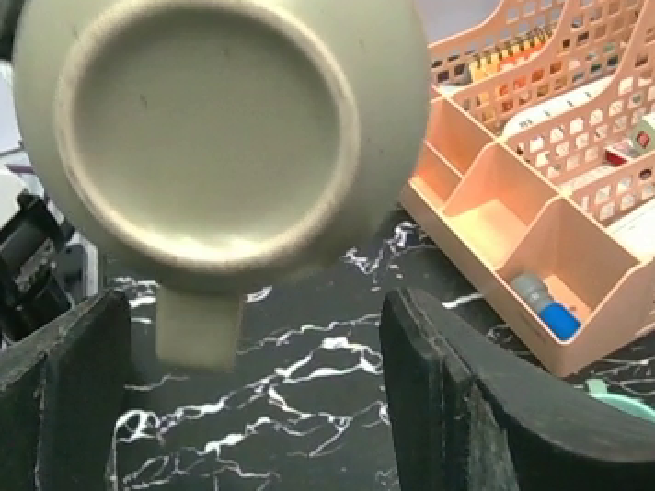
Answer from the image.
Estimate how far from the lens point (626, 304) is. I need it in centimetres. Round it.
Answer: Somewhere near 51cm.
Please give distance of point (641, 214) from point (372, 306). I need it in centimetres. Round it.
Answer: roughly 22cm
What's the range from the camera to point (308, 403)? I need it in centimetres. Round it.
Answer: It's roughly 55cm from the lens.
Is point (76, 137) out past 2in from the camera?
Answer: Yes.
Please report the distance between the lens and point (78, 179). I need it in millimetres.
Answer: Depth: 95mm.
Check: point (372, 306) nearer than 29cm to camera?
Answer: No.
